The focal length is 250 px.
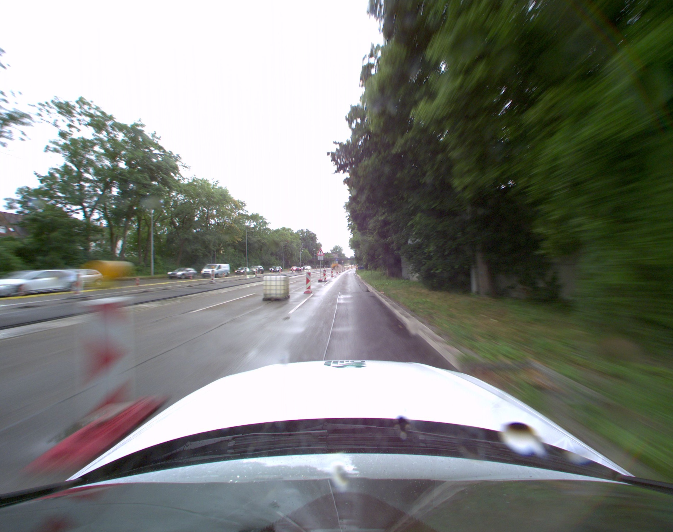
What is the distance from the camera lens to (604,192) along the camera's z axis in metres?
3.79

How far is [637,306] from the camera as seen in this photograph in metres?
3.60

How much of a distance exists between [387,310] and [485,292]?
390cm

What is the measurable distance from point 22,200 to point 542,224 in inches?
1763

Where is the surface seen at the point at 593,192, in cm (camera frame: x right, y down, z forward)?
(390, -109, 389)

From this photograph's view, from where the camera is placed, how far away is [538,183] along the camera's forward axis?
5367 mm

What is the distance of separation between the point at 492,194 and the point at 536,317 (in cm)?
504

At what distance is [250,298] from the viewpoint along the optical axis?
41.7 feet

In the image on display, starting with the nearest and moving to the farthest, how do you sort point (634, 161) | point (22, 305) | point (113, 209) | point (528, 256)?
point (634, 161) → point (528, 256) → point (22, 305) → point (113, 209)

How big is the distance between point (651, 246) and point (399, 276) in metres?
21.4

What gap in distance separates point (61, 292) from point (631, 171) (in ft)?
78.9

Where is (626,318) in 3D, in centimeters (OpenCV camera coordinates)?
(416, 78, 367)

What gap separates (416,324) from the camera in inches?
235

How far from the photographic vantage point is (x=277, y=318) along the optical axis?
755cm

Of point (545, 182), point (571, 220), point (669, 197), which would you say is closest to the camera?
point (669, 197)

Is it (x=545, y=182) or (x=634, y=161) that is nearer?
(x=634, y=161)

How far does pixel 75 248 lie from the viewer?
22.2 metres

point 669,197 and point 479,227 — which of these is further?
point 479,227

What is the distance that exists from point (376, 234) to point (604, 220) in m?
17.0

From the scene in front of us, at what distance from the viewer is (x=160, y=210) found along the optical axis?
33.8 meters

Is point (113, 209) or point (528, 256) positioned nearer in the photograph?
point (528, 256)

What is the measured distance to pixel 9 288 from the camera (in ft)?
44.6

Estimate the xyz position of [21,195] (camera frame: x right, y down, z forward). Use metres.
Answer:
(-31.88, -6.78, 25.09)
